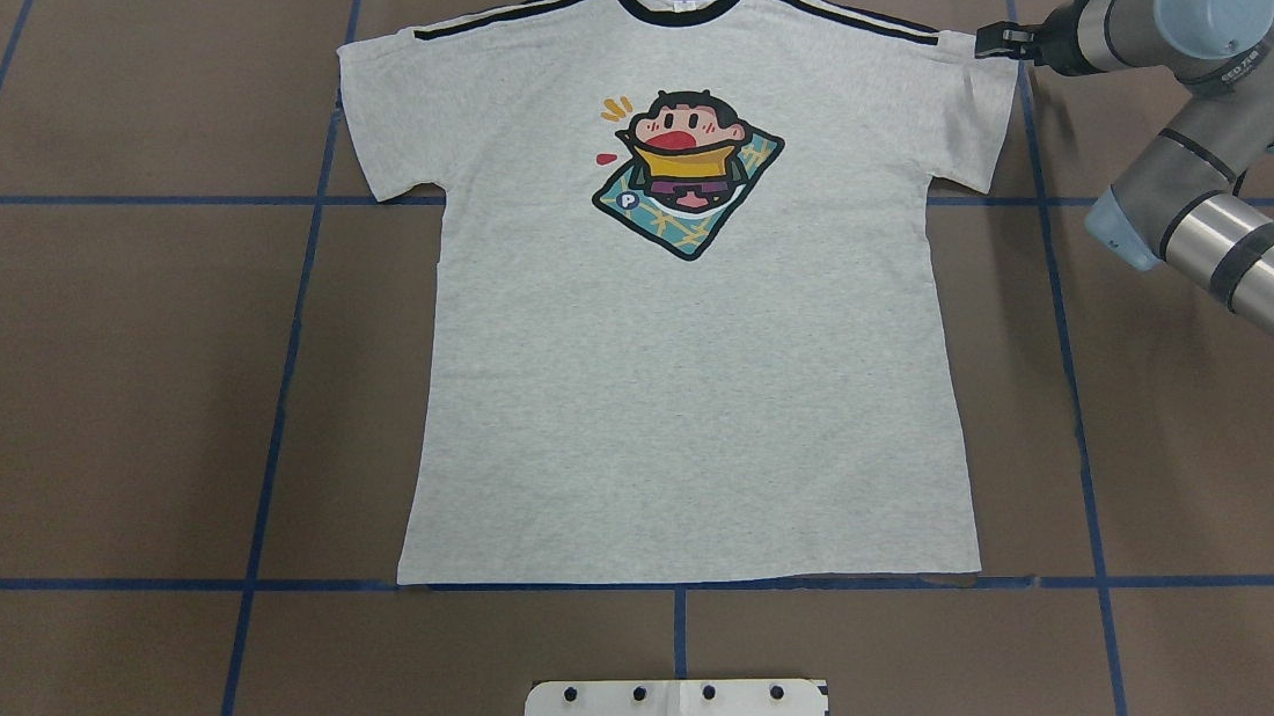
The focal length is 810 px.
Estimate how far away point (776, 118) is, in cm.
93.4
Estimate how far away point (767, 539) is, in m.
0.763
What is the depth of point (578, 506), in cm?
78.0
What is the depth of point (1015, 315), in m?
0.855
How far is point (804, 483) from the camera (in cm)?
78.5
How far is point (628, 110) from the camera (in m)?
0.933
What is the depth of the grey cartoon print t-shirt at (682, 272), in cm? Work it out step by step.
Opposite edges: (433, 278), (932, 265)
Physical size ≈ 53.0 cm
Size in pixels = √((932 - 433)² + (278 - 265)²) = 499 px
Depth = focal length × physical size / size in pixels = 810 × 53.0 / 499 = 86.0 cm
